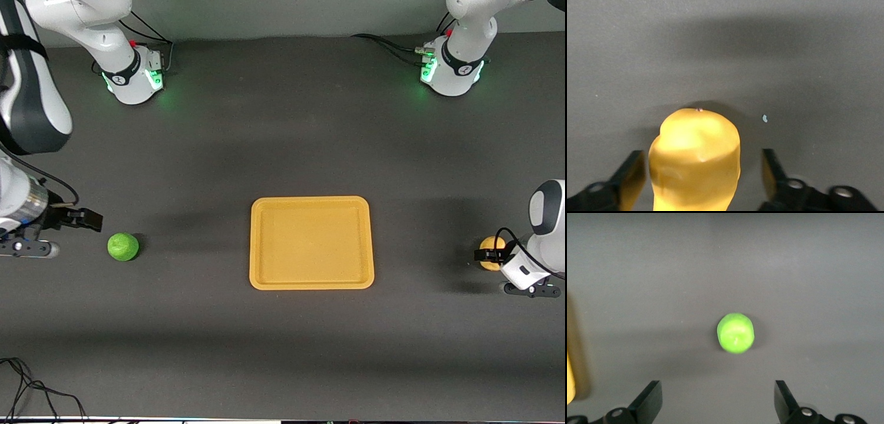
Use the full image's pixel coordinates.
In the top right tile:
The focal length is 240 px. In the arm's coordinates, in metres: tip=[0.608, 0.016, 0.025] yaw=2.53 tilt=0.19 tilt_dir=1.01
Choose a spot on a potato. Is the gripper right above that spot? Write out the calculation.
Potato: pixel (695, 164)
Spot straight below the gripper: (703, 168)
Gap right in the picture: about -0.002 m
Gap up in the picture: about 0.023 m
Picture right, in the arm's axes = (cos(yaw), sin(yaw)) = (cos(2.53), sin(2.53)) = (-0.819, 0.574)
Picture up, in the arm's axes = (-sin(yaw), cos(yaw)) = (-0.574, -0.819)
Move = gap right * picture right + gap up * picture up = -0.002 * (-0.819, 0.574) + 0.023 * (-0.574, -0.819) = (-0.012, -0.020) m
New position = tip + move = (0.608, 0.016) + (-0.012, -0.020) = (0.596, -0.004) m
Length of the move = sqrt((-0.012)^2 + (-0.020)^2) = 0.023 m
Lined up (within 0.02 m)? 0.023 >= 0.02, so no
